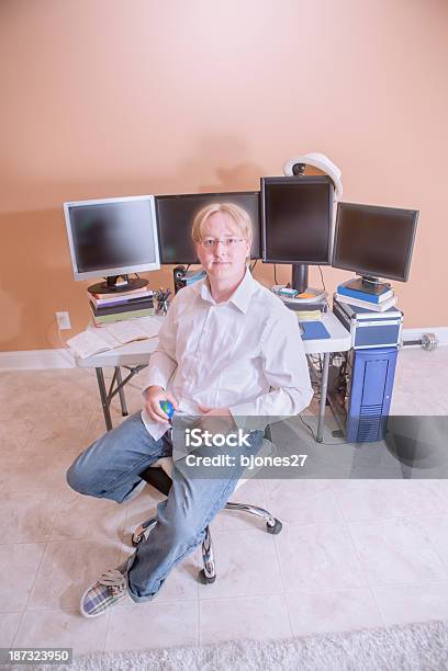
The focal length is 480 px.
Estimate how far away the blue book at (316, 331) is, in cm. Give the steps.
Edge pixels: (301, 335), (330, 334)
Real span ≈ 12.3 cm
Span in the image = √((330 - 301)² + (335 - 334)²) = 29 px
Distance = focal length · real span / span in the image = 480 · 12.3 / 29 = 203.6 cm
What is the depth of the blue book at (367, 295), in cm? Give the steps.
Edge pixels: (335, 292), (392, 295)
Real span ≈ 25.4 cm
Span in the image = √((392 - 335)² + (295 - 292)²) = 57 px
Distance = focal length · real span / span in the image = 480 · 25.4 / 57 = 213.9 cm
